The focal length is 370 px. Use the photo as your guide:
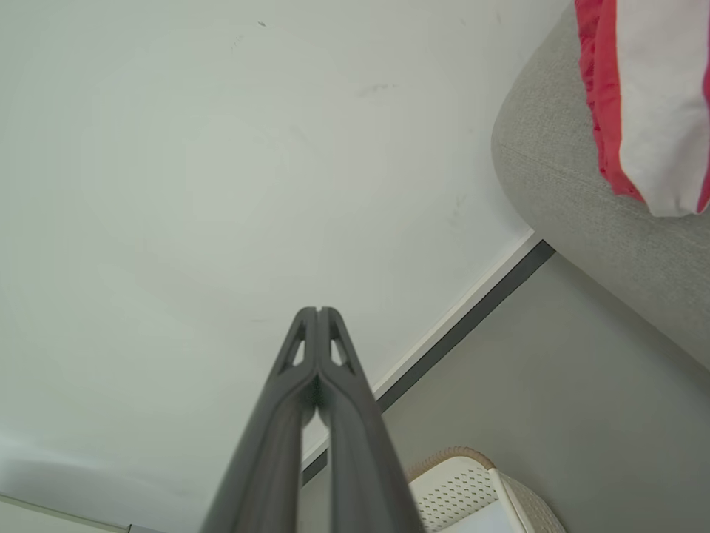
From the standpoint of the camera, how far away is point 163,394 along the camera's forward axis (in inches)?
28.41

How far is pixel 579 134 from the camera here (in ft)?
0.960

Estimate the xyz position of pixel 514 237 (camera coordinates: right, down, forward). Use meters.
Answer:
(0.275, -0.049, 0.661)

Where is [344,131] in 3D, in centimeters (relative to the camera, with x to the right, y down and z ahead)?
(-1.9, -19.3, 53.5)

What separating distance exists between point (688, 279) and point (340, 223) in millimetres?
448

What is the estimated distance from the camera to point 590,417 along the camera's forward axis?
0.495 m

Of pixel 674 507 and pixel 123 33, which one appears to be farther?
pixel 123 33

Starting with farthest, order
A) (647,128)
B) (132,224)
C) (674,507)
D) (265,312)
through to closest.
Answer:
(265,312) > (132,224) > (674,507) > (647,128)

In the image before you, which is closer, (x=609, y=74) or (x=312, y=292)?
(x=609, y=74)

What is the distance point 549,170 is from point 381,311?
1.388 feet

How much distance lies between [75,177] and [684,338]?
718 mm

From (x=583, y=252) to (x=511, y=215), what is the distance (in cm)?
32.5

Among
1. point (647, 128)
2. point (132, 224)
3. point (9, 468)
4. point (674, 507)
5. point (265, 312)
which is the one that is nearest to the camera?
point (647, 128)

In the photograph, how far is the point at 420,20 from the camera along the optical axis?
0.486m

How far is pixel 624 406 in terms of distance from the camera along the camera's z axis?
0.472 m

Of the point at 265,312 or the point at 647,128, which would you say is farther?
the point at 265,312

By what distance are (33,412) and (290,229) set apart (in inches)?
28.68

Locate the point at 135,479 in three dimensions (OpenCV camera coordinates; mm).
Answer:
(-579, 560, 847)

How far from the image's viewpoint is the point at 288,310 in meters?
0.664

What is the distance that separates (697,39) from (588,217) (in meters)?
0.144

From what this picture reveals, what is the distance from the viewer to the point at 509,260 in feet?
2.194

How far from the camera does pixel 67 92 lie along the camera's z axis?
45.7 centimetres

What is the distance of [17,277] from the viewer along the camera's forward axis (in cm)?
56.0
